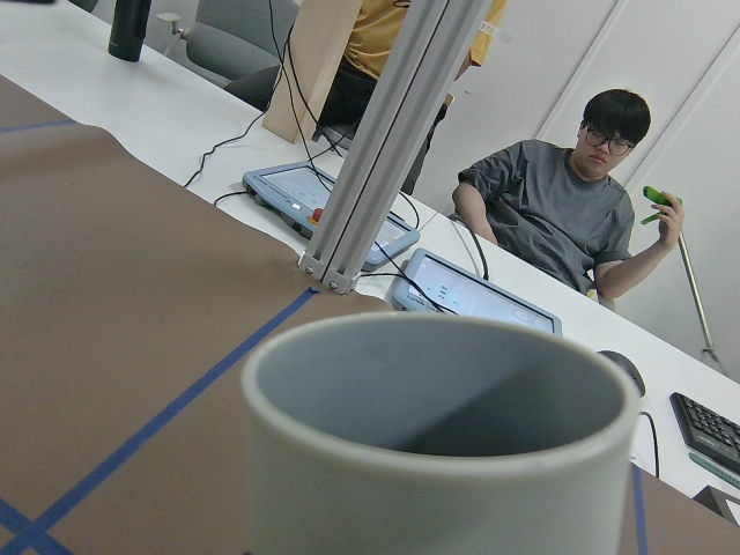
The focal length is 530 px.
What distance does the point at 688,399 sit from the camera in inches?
38.20

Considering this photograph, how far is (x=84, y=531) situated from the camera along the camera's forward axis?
1.006 feet

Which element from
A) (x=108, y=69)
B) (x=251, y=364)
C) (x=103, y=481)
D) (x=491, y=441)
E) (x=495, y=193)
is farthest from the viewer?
(x=495, y=193)

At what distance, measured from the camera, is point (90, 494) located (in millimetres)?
325

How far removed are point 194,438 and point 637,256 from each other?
1.520 meters

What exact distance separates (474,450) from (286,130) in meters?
1.190

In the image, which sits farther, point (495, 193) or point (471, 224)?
point (495, 193)

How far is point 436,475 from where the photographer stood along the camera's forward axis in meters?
0.091

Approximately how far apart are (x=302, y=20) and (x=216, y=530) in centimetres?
108.1

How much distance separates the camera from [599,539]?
102 millimetres

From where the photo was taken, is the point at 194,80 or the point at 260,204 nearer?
the point at 260,204

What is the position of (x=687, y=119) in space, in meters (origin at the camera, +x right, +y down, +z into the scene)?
(1.238, -0.612, 2.090)

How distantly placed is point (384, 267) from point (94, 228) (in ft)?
1.602

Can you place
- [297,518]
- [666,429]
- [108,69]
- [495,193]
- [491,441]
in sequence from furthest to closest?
1. [495,193]
2. [108,69]
3. [666,429]
4. [491,441]
5. [297,518]

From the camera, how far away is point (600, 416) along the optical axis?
0.124 meters

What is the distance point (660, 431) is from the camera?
0.877 metres

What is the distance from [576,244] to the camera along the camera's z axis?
65.42 inches

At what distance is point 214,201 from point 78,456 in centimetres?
60.6

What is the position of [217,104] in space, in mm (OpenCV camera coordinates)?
(-364, -406, 1268)

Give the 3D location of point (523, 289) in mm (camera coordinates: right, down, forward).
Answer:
(316, 29, 1115)

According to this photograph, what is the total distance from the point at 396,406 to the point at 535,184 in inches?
64.90

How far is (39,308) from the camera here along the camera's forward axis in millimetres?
425

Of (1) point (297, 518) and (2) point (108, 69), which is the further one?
(2) point (108, 69)
